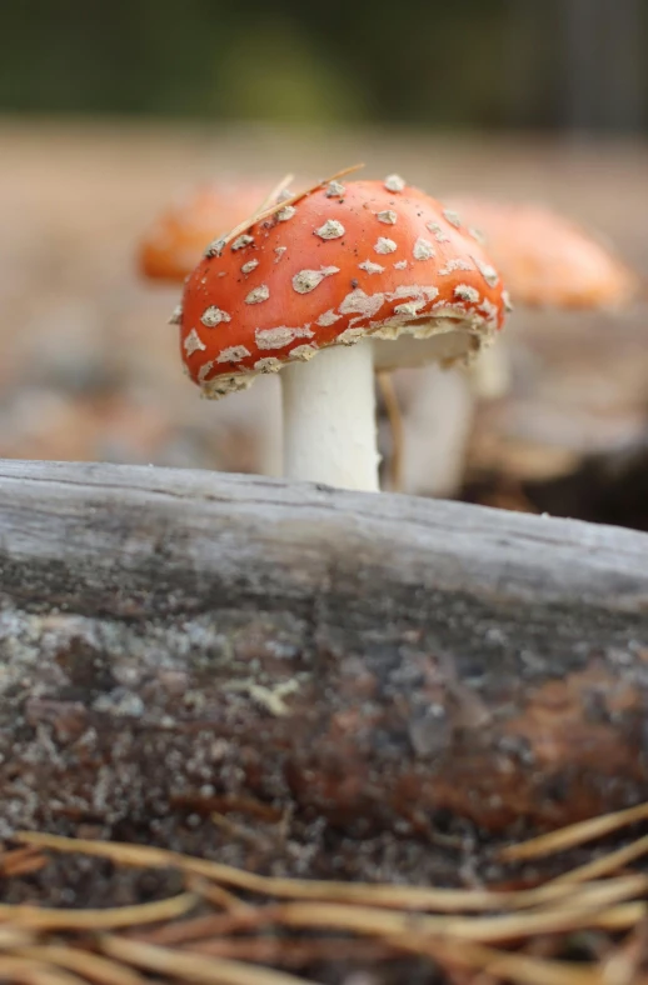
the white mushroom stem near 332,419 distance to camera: 31.6 cm
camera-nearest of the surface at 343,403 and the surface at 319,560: the surface at 319,560
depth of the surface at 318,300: 28.2 cm
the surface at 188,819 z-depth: 25.2 cm
